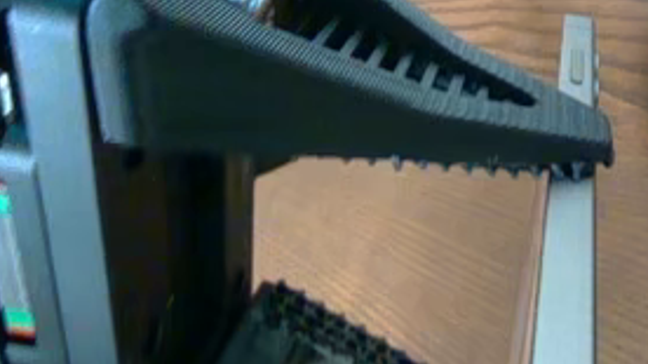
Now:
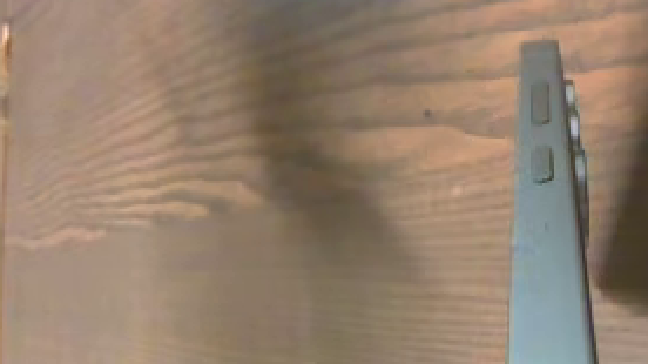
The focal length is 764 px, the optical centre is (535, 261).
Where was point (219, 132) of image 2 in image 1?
[551, 50]
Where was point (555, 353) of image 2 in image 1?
moved
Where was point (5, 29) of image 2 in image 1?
out of view
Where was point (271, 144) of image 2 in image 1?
[614, 80]
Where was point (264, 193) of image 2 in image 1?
hidden
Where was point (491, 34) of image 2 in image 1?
out of view
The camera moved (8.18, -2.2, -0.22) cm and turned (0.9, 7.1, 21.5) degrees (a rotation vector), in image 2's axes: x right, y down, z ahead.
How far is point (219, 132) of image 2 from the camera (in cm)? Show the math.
In image 1: (551, 50)
Lens distortion: small
With the camera's turn undone = (551, 50) rotated by (-0.9, -7.1, -21.5) degrees = (381, 87)
Parallax in x = 381 - 219 = 162 px
Pixels from centre = 381 - 535 = -154 px
Depth = (focal length × move right - pixels from centre × move ahead) / parallax = (764 × 8.18 - (-154) × (-0.22)) / 162 = (6249.52 - 33.88) / 162 = 6215.64 / 162 = 38.4 cm
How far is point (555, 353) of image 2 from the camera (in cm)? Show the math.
In image 1: it moved, so can't triangulate
Estimated depth ≈ 9.0 cm
